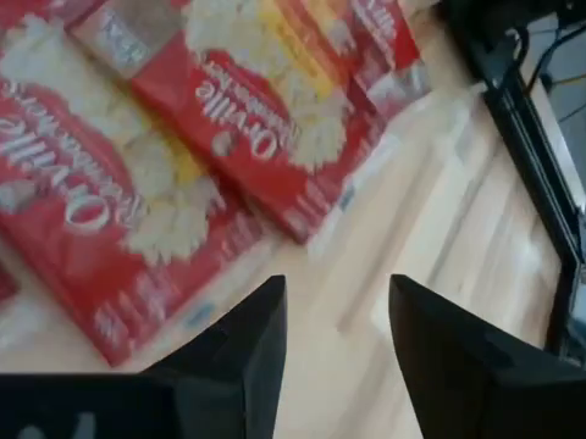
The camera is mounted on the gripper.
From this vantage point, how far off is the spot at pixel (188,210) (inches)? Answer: 7.8 inches
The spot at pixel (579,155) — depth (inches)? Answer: 125.9 inches
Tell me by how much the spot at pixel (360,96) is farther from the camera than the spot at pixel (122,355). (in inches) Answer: 3.2 inches
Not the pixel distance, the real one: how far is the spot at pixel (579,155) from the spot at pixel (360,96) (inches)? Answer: 149.3 inches
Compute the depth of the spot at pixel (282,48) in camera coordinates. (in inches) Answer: 8.5 inches
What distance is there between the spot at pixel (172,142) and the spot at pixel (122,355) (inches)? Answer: 3.9 inches
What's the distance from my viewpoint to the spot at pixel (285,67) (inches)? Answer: 8.6 inches
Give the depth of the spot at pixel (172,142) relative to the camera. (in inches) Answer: 7.6 inches
